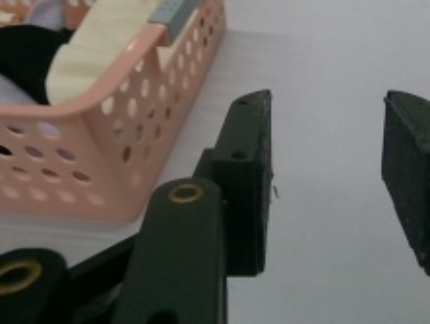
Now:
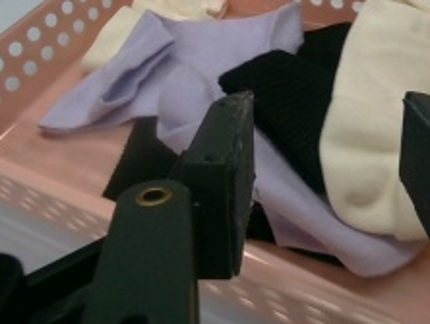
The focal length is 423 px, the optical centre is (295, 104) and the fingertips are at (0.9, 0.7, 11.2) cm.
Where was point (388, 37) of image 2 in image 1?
[123, 9]
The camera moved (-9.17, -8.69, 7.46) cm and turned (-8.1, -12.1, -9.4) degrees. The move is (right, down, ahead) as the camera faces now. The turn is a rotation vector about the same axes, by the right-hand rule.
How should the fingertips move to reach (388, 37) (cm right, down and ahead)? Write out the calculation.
In image 1: (123, 9)
Lens distortion: small
With the camera's turn undone = (123, 9) rotated by (8.1, 12.1, 9.4) degrees = (237, -69)
Disparity in x = 237 - 388 = -151 px
Pixels from centre = 237 - 295 = -58 px
Depth = (focal length * move right - pixels from centre * move ahead) / disparity = (423 * (-9.17) - (-58) * 7.46) / (-151) = (-3878.91 - (-432.68)) / (-151) = -3446.23 / (-151) = 22.8 cm
Right of the camera = (x - centre x) * depth / focal length = (388 - 295) * 22.8 / 423 = 5.0 cm
Down from the camera = (y - centre y) * depth / focal length = (37 - 104) * 22.8 / 423 = -3.6 cm
Offset = (right, down, depth) - fingertips = (5.0, -3.6, 22.8) - (0.9, 0.7, 11.2) = (4.1, -4.3, 11.6) cm
If I closed now, would that point be between the fingertips? no
